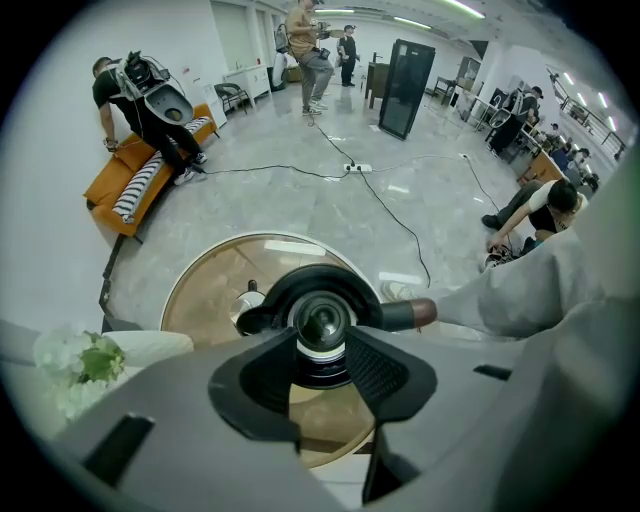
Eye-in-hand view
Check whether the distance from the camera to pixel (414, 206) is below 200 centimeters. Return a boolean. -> true
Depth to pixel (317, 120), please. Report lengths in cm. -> Roughly 166.1 centimeters from the viewpoint.
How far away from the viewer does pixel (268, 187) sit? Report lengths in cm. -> Estimated at 111.8 centimeters.
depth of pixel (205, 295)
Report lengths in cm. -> I'd estimate 35.6 centimeters.
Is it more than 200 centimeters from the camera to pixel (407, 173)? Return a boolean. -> false
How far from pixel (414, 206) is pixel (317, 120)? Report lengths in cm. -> Close to 177.0 centimeters.
